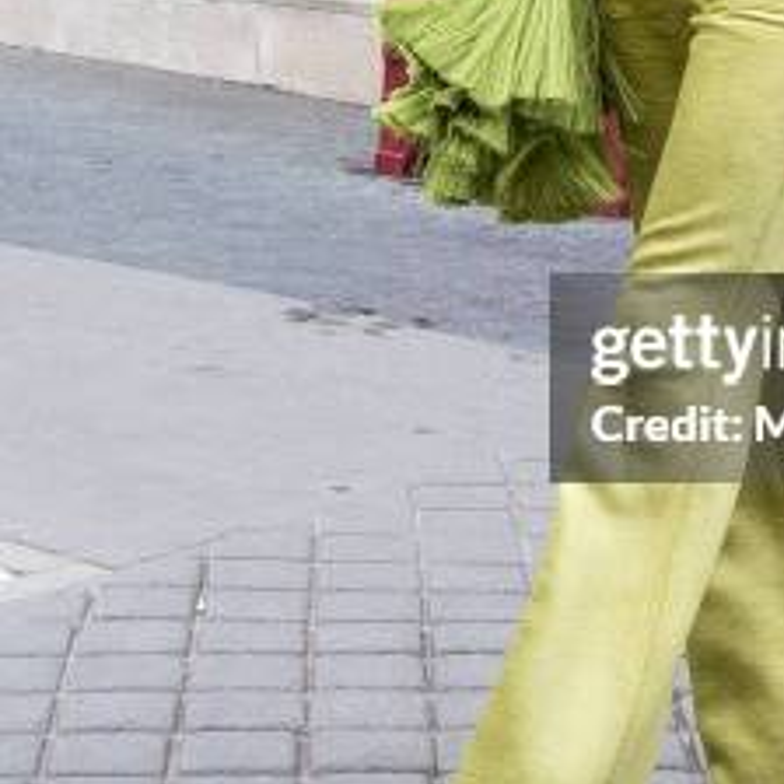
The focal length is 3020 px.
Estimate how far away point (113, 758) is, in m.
3.744
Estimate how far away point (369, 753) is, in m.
3.803
